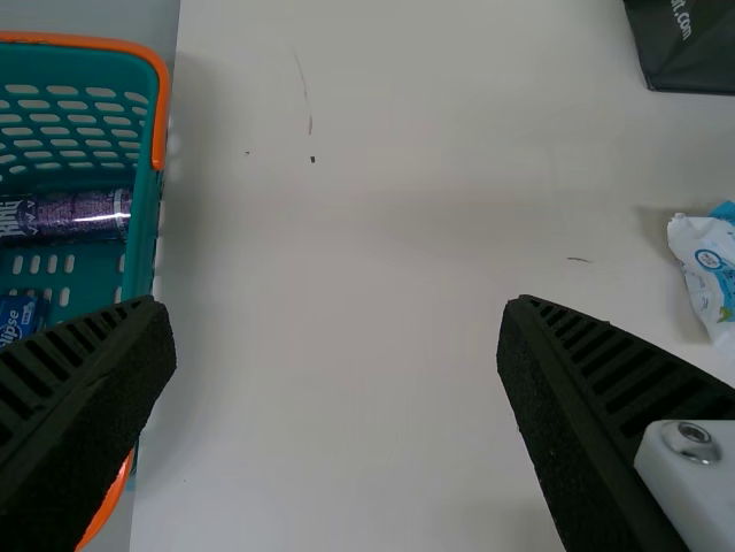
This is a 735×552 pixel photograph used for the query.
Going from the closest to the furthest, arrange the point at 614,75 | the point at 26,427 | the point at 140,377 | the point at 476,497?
1. the point at 26,427
2. the point at 140,377
3. the point at 476,497
4. the point at 614,75

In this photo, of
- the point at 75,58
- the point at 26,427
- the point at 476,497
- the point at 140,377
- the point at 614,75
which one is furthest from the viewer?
the point at 614,75

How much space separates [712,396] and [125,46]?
43.4 cm

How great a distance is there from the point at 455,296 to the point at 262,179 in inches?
7.72

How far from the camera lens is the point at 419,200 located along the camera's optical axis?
15.93 inches

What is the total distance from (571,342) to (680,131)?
19.21 inches

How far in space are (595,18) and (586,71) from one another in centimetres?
7.8

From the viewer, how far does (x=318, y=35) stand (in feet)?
1.47

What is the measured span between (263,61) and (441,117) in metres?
0.18

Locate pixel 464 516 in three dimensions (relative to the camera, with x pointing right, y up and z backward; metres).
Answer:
(0.072, -0.184, -0.331)

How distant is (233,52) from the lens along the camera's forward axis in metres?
0.43

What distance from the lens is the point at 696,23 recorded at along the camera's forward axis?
16.90 inches

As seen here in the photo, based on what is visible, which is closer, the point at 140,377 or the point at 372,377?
the point at 140,377

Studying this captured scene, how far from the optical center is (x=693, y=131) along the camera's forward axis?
46.2cm

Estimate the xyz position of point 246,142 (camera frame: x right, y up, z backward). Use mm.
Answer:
(-110, 115, -404)

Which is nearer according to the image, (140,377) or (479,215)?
(140,377)

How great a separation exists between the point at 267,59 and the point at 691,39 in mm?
414

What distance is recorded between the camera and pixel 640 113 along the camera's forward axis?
0.46m

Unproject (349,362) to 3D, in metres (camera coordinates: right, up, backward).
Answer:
(-0.014, -0.074, -0.356)

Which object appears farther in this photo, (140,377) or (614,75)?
(614,75)

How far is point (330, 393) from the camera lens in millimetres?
347

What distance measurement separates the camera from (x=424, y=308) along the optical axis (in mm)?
375

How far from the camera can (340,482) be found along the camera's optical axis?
329 mm
